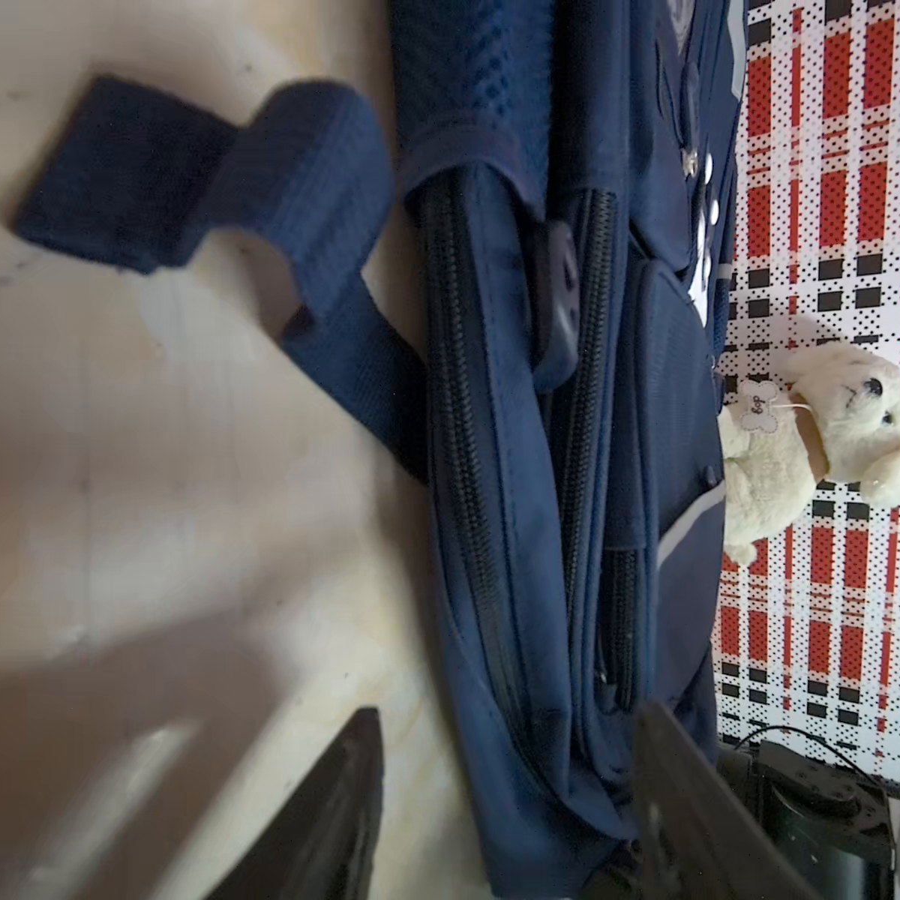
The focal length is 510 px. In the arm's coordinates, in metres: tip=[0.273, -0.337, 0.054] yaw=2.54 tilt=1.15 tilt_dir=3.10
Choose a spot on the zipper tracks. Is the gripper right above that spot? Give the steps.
Zipper tracks: at (466, 435)
Spot straight below the gripper: (348, 687)
Gap right in the image ≈ 0.011 m
Gap up in the image ≈ 0.053 m
Image right, in the arm's axes = (cos(yaw), sin(yaw)) = (cos(2.54), sin(2.54)) = (-0.824, 0.566)
Image up, in the arm's axes = (-sin(yaw), cos(yaw)) = (-0.566, -0.824)
Move = gap right × image right + gap up × image up = 0.011 × (-0.824, 0.566) + 0.053 × (-0.566, -0.824) = (-0.039, -0.037) m
New position = tip + move = (0.273, -0.337) + (-0.039, -0.037) = (0.234, -0.374) m
Distance to move = √((-0.039)² + (-0.037)²) = 0.054 m
Lined up (within 0.02 m)? 0.054 ≥ 0.02, so no
